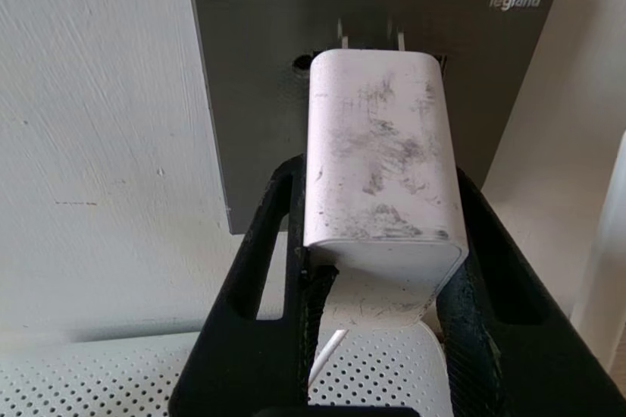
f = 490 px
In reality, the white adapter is 3.0 cm wide.
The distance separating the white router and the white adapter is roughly 18.3 cm.
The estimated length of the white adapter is 5.2 cm.
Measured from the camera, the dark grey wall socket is 12.8 cm away.
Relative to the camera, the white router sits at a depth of 20.3 cm.
